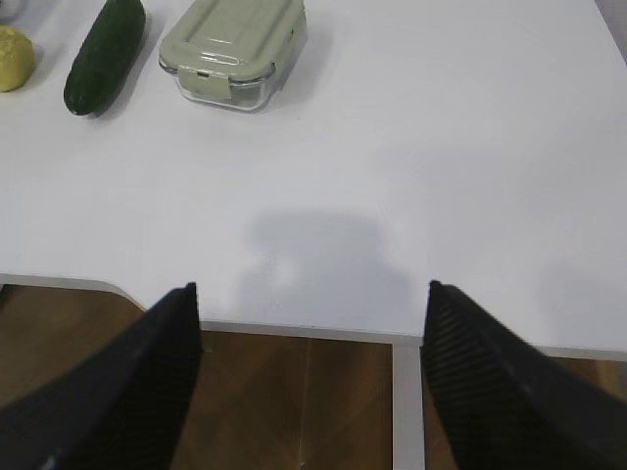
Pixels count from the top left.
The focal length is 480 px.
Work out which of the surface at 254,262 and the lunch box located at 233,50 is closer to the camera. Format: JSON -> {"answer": "surface at 254,262"}
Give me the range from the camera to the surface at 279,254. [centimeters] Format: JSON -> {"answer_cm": 35.4}
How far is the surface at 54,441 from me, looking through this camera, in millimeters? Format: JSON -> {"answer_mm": 61}
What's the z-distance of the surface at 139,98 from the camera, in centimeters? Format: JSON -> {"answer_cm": 45.5}
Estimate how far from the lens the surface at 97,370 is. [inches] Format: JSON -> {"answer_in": 3.2}
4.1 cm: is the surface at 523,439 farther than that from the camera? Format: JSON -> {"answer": true}
